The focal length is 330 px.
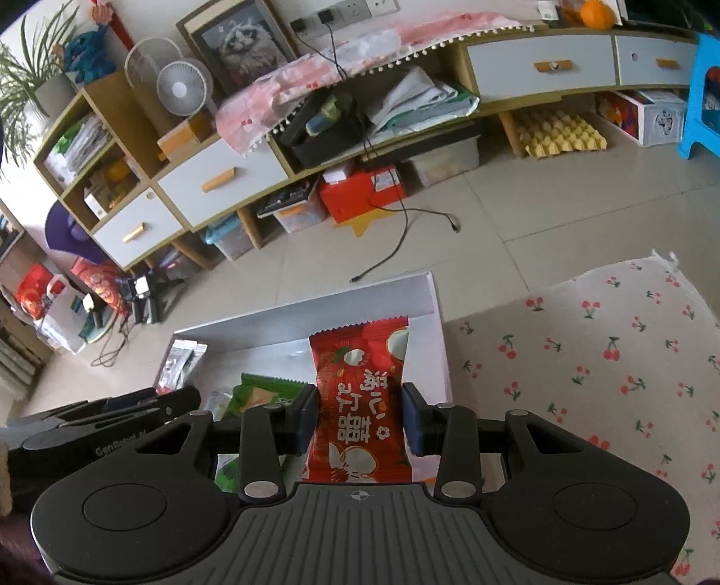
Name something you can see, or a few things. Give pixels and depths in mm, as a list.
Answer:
- red snack packet (360,396): 129 mm
- cherry-print cloth (585,360): 181 mm

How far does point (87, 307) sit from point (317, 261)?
1.281 m

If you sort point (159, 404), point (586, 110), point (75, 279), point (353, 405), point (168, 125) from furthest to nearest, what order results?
point (75, 279)
point (586, 110)
point (168, 125)
point (159, 404)
point (353, 405)

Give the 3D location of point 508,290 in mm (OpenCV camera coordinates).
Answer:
(289, -38, 615)

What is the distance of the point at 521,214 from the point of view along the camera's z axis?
721mm

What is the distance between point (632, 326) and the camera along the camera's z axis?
17.4 centimetres

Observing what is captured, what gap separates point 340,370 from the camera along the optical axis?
136mm

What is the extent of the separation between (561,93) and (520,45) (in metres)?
0.184

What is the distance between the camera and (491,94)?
673 mm

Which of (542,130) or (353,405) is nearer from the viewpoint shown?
(353,405)

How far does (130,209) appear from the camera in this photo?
84.7 cm

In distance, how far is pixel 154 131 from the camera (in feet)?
2.639

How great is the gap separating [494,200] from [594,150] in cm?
41.7

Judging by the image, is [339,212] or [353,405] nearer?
[353,405]

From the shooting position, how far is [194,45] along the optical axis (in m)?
0.687

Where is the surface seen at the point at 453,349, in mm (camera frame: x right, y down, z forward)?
(64, 27, 227)

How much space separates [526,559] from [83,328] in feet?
6.207

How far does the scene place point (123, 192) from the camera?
884 mm
